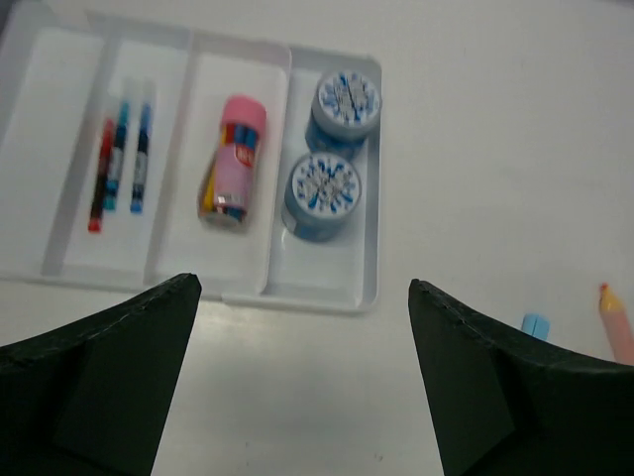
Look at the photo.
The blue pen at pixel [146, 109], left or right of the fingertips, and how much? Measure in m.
Should be 0.165 m left.

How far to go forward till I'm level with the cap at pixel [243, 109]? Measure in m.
That'd be 0.243 m.

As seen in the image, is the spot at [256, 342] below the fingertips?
Yes.

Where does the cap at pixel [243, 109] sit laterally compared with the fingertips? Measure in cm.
Just about 6.5 cm left.

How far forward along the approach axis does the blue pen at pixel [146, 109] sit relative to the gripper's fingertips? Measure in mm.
The blue pen at pixel [146, 109]: 260 mm.

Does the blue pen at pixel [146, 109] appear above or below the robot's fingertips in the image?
In the image, the blue pen at pixel [146, 109] is above the robot's fingertips.

